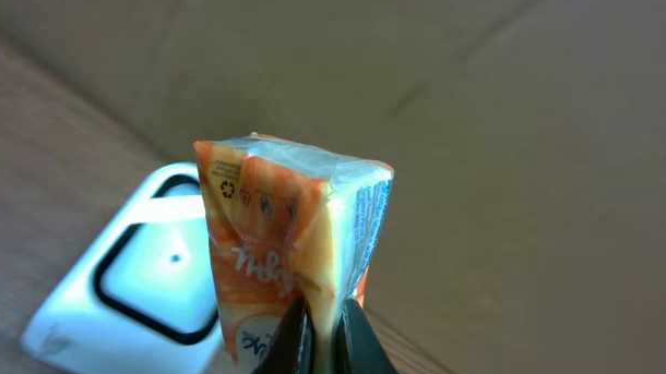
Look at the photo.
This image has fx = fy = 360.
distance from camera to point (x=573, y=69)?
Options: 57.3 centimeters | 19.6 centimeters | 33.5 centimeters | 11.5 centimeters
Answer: 19.6 centimeters
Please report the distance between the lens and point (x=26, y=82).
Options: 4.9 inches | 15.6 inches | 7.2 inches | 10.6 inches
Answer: 10.6 inches
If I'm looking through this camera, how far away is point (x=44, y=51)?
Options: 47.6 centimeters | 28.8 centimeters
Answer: 28.8 centimeters
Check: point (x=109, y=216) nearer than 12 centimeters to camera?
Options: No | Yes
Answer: No
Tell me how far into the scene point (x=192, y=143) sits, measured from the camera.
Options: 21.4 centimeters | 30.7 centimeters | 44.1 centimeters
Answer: 30.7 centimeters
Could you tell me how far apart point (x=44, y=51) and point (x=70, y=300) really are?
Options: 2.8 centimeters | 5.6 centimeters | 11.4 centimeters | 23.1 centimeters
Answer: 23.1 centimeters
